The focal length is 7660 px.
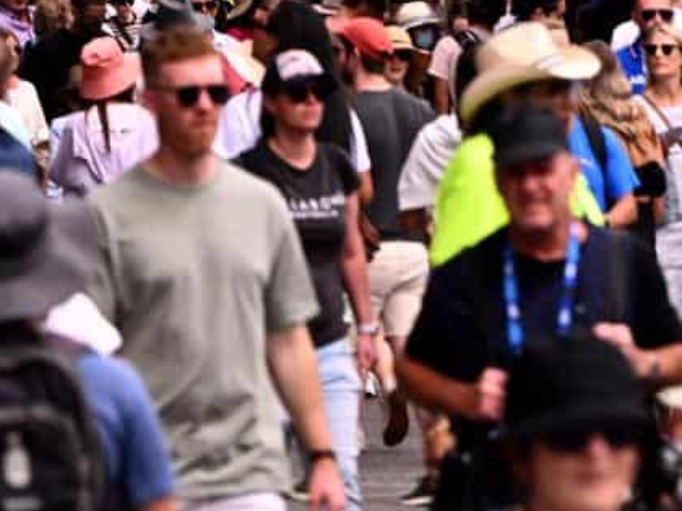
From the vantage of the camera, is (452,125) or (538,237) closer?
(538,237)

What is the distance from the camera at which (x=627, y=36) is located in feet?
109

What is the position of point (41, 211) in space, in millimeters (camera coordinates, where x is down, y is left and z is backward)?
(-73, 495, -12670)

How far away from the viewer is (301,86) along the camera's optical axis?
73.2 ft

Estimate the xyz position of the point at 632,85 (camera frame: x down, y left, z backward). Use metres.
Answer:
(-0.70, -1.19, -31.39)

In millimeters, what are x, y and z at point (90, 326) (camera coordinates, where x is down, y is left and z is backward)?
(145, 507, -15492)

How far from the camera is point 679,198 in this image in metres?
27.7

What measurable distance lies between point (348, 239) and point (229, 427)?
569 cm

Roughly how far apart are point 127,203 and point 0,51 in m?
3.94

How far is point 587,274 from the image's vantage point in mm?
15660

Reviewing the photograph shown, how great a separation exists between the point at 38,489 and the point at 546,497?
1636 mm

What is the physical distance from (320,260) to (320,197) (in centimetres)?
22

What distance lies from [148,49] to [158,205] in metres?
0.64

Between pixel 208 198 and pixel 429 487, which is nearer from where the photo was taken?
pixel 208 198

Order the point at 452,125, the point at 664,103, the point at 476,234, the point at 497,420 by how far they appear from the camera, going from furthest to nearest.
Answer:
the point at 664,103 > the point at 452,125 > the point at 476,234 > the point at 497,420

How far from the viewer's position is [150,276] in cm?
1682

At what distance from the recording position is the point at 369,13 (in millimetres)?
30665

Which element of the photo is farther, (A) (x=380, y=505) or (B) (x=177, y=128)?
(A) (x=380, y=505)

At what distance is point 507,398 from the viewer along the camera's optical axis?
36.9 ft

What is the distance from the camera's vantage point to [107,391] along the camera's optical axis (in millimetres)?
12611

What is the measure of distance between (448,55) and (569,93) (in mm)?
18880

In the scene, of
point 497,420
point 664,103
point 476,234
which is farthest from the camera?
point 664,103

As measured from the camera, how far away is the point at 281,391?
1752cm
